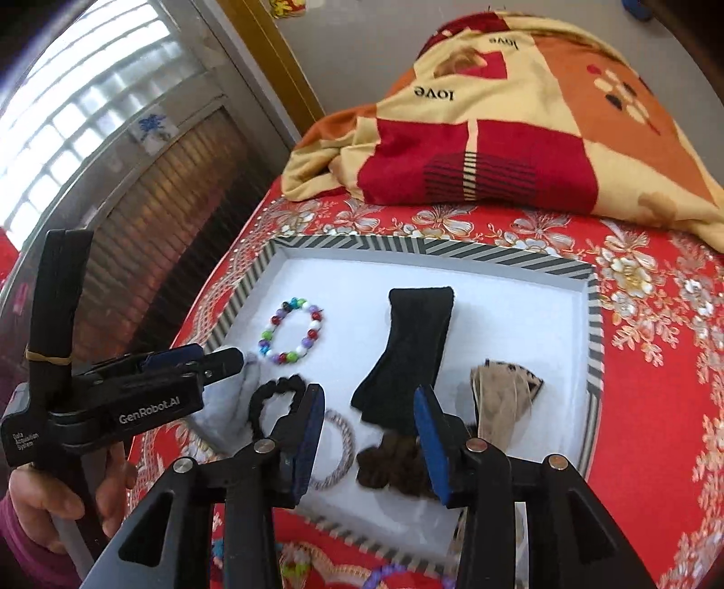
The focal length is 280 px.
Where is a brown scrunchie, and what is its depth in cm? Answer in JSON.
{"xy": [396, 465], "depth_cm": 15.2}
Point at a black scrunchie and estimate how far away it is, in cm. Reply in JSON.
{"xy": [295, 385], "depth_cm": 22.1}
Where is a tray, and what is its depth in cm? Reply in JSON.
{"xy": [529, 309], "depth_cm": 19.7}
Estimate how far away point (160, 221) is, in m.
0.384
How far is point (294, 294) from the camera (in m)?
0.295
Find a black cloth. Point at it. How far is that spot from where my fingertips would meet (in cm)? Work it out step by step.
Where the fingertips would meet: pixel (366, 397), depth ~ 12.9 cm
Black cloth: pixel (411, 359), depth ~ 18.3 cm
Forward = object depth - fingertip depth = 18.3 - 12.9 = 5.4 cm
Right of the fingertips ~ 3.0 cm
Down from the fingertips ~ -1.1 cm
Total distance = sqrt(forward**2 + right**2 + down**2) = sqrt(5.4**2 + 3.0**2 + (-1.1)**2) = 6.3 cm
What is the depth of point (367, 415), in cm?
18.5
